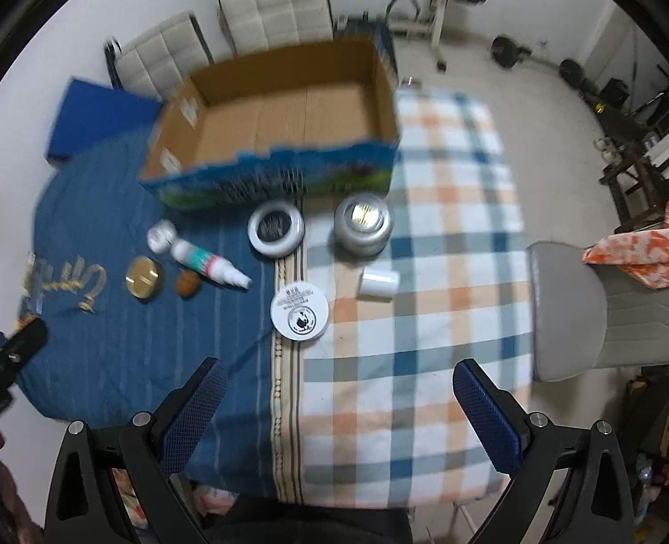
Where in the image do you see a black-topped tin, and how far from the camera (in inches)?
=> (276,228), 13.2 inches
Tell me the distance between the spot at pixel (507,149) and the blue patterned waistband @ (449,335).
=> Can't see any blue patterned waistband
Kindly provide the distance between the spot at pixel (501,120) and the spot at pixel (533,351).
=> Approx. 54.9 inches
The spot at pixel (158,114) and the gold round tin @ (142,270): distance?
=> Approx. 32.2 inches
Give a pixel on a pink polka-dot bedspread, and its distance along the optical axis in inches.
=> Not found
